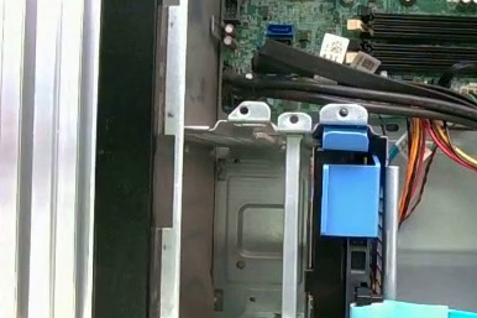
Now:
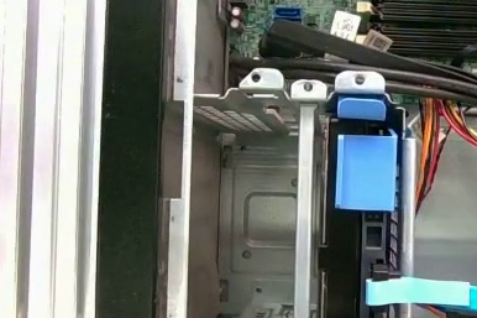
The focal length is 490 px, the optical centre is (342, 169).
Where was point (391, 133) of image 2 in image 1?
[374, 160]
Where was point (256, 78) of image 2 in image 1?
[244, 111]
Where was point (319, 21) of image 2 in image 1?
[311, 37]
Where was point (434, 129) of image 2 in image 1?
[420, 146]
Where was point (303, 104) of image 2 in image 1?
[289, 135]
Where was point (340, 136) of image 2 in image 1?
[325, 166]
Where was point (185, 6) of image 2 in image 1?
[176, 44]
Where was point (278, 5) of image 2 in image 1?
[270, 22]
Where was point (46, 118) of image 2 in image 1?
[44, 131]
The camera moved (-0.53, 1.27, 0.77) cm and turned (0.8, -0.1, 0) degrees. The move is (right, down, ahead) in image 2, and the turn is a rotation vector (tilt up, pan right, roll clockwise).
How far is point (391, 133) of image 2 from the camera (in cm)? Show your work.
In image 1: (374, 160)
Lens distortion: small
Corrected for the turn = (374, 160) rotated by (-0.8, 0.1, 0) degrees = (375, 167)
Shift in y = 167 - 133 = 34 px
Pixels from centre = 167 - 169 = -2 px
Depth = (focal length × move down - pixels from centre × move ahead) / shift = (490 × 1.27 - (-2) × 0.77) / 34 = (622.3 - (-1.54)) / 34 = 623.84 / 34 = 18.3 cm
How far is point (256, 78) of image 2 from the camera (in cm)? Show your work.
In image 1: (244, 111)
Lens distortion: small
Corrected for the turn = (244, 111) rotated by (-0.8, 0.1, 0) degrees = (245, 118)
Shift in y = 118 - 78 = 40 px
Pixels from centre = 118 - 169 = -51 px
Depth = (focal length × move down - pixels from centre × move ahead) / shift = (490 × 1.27 - (-51) × 0.77) / 40 = (622.3 - (-39.27)) / 40 = 661.57 / 40 = 16.5 cm
